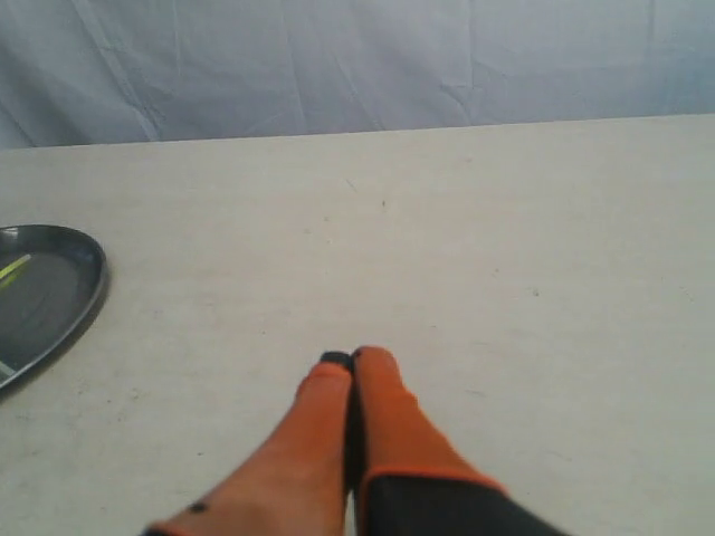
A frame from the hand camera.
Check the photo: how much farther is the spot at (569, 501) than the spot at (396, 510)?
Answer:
The gap is 20.7 cm.
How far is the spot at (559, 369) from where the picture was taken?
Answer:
Around 33.5 cm.
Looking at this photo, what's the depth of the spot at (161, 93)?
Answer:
Close to 82.8 cm.
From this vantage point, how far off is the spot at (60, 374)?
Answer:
38.7 cm or so.
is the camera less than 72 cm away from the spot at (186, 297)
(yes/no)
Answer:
yes
